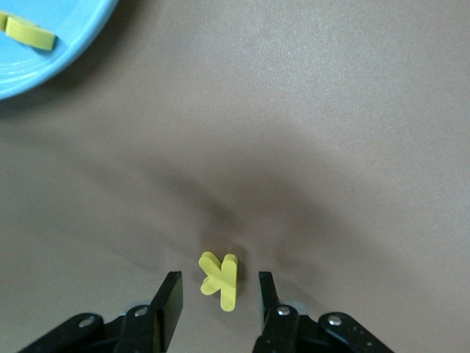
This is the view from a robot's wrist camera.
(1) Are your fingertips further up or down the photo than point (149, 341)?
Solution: up
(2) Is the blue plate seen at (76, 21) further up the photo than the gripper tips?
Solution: yes
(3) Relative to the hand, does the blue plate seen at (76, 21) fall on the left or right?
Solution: left
